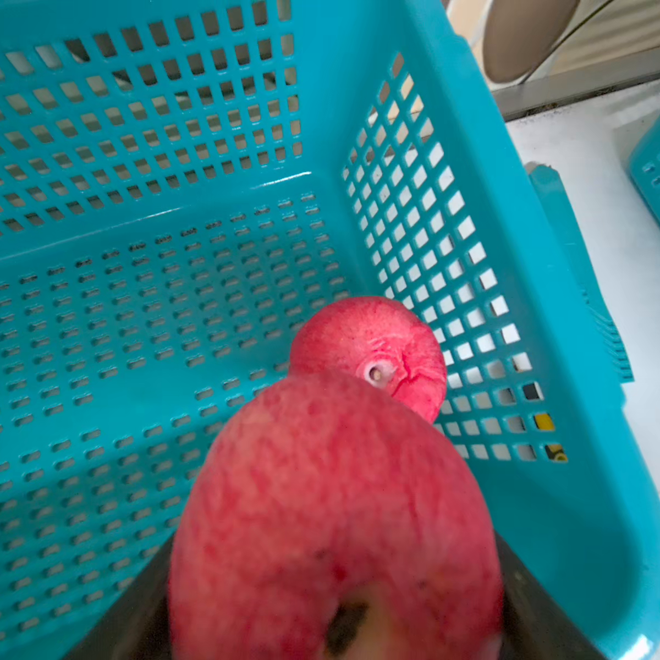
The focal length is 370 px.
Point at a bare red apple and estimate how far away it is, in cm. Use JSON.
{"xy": [335, 513], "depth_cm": 6.5}
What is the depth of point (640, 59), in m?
0.289
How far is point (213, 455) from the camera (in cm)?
7.6
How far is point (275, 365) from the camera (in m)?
0.209
